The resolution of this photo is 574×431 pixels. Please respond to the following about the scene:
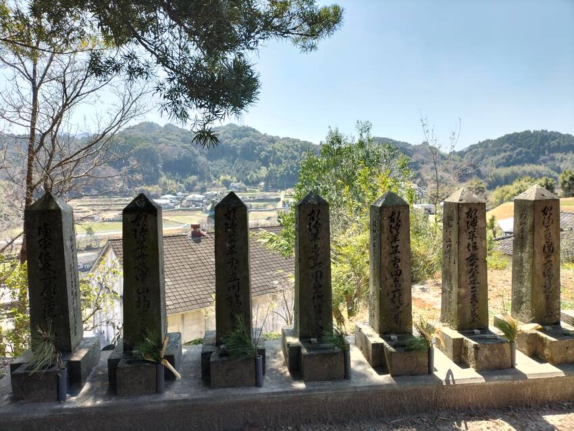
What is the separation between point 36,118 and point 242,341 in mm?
5597

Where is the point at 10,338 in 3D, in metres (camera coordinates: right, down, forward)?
(-4.21, 1.87, 5.39)

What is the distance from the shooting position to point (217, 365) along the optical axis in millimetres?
3178

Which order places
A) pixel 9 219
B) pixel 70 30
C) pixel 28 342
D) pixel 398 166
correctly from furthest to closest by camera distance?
pixel 398 166 > pixel 9 219 > pixel 28 342 > pixel 70 30

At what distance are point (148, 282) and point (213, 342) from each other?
0.89m

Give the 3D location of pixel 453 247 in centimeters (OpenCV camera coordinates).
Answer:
(175, 34, 372)

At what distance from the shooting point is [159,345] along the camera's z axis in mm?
3227

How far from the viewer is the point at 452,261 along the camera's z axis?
376 centimetres

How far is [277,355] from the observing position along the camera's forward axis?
3828mm

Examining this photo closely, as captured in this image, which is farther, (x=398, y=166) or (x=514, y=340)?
(x=398, y=166)

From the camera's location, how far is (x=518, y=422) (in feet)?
10.4

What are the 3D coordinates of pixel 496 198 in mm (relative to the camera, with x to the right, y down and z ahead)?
(24671, -2026, 41594)

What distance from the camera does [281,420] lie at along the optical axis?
3162 millimetres

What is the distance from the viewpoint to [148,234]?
3311 mm

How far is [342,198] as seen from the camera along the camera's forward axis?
9.99 metres

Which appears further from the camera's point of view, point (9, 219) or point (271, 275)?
point (271, 275)

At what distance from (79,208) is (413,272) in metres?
7.79

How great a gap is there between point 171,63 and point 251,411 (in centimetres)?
347

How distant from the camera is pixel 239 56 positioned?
3.72 meters

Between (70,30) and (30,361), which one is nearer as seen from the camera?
(30,361)

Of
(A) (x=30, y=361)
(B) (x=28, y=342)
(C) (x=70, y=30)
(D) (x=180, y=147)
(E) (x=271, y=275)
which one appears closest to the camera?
(A) (x=30, y=361)

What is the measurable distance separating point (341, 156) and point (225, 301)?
26.3 feet

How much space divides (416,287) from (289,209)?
4.20m
